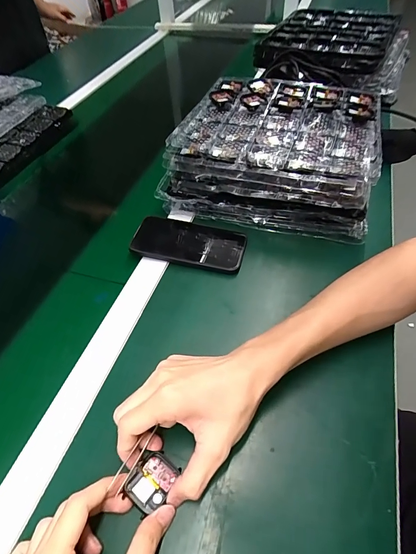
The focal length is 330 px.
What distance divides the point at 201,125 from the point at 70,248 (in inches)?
17.47

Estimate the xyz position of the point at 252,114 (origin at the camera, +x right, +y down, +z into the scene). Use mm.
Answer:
(71, -257, 522)

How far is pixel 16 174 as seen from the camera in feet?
2.199

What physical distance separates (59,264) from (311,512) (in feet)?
2.310

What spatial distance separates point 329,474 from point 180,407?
15.2cm

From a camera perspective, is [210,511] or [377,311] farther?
[377,311]

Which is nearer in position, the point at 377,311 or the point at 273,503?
the point at 273,503

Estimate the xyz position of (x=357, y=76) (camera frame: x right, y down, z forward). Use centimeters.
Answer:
(29.4, -39.6, 65.0)

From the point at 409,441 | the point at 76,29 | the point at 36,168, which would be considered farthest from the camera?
the point at 76,29

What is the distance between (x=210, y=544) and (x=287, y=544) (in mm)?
64

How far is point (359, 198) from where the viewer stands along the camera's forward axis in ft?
1.391

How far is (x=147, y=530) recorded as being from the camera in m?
0.260

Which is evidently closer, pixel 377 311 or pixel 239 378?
pixel 239 378

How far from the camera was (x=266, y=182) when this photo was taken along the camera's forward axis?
0.451m

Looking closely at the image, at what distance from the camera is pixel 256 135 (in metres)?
0.491

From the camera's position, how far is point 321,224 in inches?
18.64

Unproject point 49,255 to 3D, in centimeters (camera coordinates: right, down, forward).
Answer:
(-36.5, -4.9, 75.9)

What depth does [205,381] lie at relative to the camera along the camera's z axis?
29.8cm

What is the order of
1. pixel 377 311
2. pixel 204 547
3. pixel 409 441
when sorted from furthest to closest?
pixel 409 441 → pixel 377 311 → pixel 204 547

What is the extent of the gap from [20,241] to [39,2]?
1245 mm

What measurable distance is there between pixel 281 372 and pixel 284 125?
14.63 inches

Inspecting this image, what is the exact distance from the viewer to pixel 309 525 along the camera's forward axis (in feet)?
0.921

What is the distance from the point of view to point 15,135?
702mm
